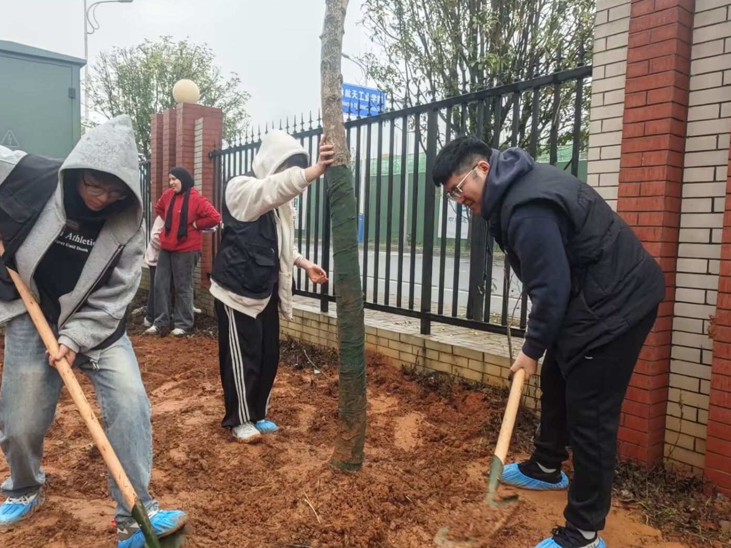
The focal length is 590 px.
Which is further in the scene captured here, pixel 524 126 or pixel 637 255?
pixel 524 126

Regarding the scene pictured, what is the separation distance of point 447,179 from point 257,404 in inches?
78.9

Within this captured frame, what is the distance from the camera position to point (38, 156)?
91.4 inches

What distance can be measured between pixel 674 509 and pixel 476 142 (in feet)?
6.17

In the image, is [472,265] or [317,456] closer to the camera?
[317,456]

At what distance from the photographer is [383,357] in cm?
487

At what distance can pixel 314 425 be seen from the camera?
3891 millimetres

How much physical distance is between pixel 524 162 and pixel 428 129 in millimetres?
2376

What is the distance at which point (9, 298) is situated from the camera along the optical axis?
7.56 feet

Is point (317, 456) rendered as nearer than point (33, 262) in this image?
No

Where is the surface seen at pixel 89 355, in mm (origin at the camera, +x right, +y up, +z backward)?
(-1125, -333, -2323)

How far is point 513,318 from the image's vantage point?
184 inches

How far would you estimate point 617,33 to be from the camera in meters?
3.27

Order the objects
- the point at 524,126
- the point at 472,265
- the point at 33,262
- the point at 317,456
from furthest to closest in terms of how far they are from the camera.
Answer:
the point at 524,126, the point at 472,265, the point at 317,456, the point at 33,262

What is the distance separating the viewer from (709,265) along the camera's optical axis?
2.96 metres

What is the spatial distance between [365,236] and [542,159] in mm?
3219

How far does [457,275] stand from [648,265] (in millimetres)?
2276

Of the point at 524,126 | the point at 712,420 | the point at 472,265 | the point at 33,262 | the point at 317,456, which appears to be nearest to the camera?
the point at 33,262

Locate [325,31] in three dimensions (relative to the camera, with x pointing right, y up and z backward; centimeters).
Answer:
(-20, 117, -285)

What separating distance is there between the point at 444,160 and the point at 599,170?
129 cm

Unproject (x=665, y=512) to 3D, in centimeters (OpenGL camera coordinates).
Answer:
(134, -107, -276)

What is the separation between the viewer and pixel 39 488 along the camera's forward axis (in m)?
2.61

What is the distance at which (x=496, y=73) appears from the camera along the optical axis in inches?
302
